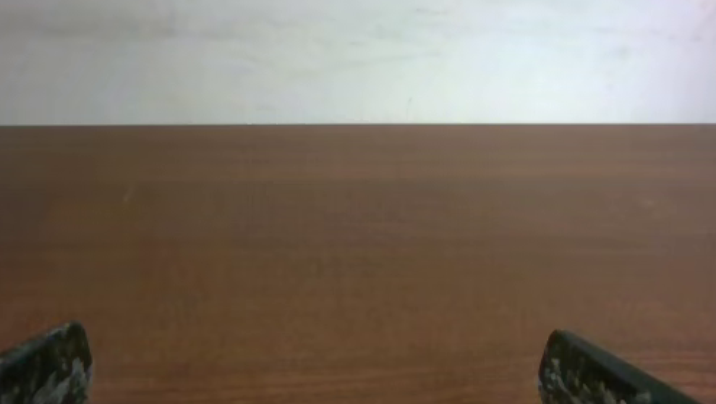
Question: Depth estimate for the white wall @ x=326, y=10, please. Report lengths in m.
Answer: Around 0.550 meters

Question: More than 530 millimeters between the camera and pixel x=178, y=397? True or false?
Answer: False

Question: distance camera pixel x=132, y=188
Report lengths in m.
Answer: Around 0.466 meters

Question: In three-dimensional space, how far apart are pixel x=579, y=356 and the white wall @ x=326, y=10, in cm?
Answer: Around 53.3 centimeters

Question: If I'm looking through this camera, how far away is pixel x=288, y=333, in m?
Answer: Around 0.320 meters

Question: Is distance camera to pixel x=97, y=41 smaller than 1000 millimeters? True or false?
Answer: True

